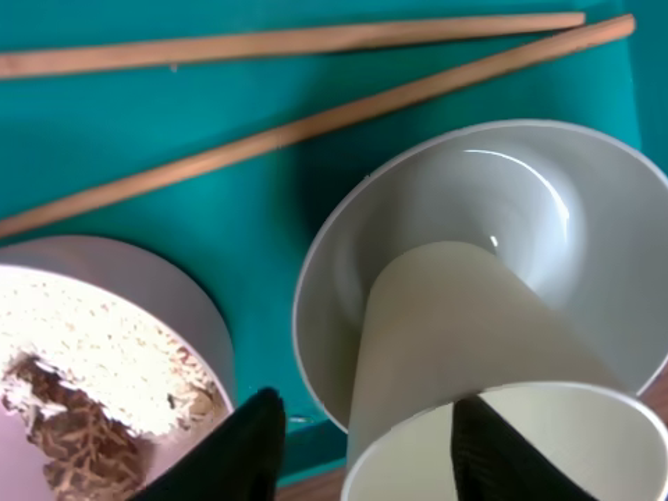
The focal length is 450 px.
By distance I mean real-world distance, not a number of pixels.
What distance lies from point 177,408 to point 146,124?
108mm

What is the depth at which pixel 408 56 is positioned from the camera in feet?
0.464

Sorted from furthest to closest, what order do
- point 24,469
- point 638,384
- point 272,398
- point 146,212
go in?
point 24,469, point 146,212, point 638,384, point 272,398

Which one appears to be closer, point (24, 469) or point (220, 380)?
point (220, 380)

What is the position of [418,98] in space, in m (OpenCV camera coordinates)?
(0.027, -0.049, 0.145)

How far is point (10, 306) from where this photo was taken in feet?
0.544

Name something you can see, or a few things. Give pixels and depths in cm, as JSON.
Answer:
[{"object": "teal tray", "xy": [92, 132], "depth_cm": 15.3}, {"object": "rice scraps", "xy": [63, 416], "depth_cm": 16.9}, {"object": "cup", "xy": [452, 334], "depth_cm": 10.6}, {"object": "empty bowl", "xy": [592, 238], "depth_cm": 14.9}]

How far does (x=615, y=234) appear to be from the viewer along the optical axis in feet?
0.454

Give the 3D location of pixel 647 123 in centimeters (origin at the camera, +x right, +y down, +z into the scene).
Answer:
(10.7, -4.4, 14.5)

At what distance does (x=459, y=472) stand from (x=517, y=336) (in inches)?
1.28

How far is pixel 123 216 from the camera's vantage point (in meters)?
0.165

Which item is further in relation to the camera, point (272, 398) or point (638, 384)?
point (638, 384)

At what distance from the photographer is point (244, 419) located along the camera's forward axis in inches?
3.08

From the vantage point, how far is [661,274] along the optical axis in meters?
0.128

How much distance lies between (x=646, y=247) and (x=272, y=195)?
0.399 ft

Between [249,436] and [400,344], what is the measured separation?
52 millimetres

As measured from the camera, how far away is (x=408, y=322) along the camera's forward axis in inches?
4.76

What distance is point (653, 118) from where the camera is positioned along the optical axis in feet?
0.469
